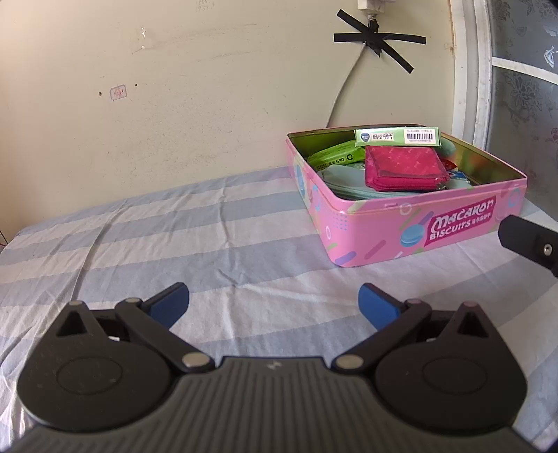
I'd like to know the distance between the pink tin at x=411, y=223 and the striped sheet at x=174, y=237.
about 0.288m
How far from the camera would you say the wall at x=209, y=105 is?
about 0.437m
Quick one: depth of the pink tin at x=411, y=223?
about 0.225m
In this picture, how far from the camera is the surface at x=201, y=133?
about 0.463m
